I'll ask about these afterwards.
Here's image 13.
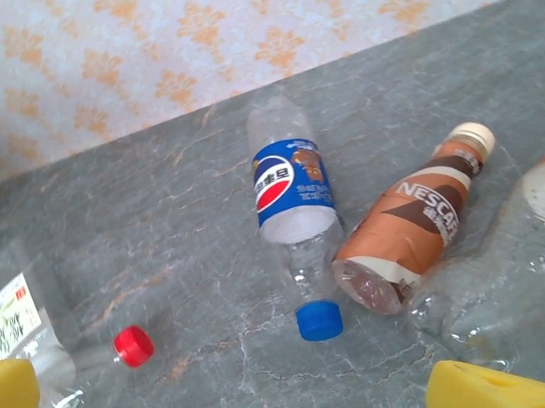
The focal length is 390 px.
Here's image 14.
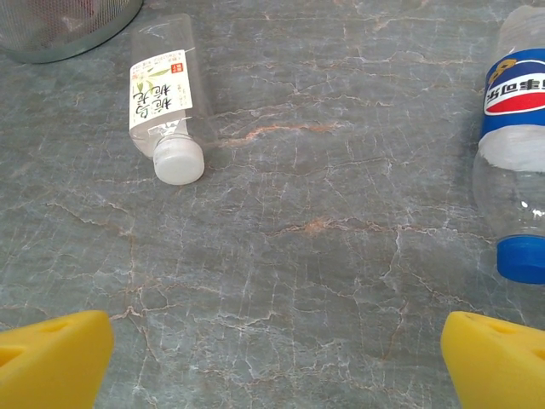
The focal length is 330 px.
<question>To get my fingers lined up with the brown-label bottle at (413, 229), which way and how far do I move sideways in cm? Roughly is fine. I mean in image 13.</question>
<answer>Right: 11 cm</answer>
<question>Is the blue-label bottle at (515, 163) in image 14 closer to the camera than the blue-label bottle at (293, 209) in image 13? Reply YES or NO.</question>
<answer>YES</answer>
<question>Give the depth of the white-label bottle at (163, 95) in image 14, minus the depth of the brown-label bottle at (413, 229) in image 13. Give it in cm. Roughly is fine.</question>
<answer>4 cm</answer>
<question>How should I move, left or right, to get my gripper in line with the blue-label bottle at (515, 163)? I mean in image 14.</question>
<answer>Right</answer>
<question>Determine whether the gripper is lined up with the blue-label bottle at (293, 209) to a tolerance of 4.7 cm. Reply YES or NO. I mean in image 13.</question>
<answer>NO</answer>
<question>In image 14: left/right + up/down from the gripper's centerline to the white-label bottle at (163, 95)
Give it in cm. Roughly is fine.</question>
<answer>Left: 10 cm / up: 3 cm</answer>
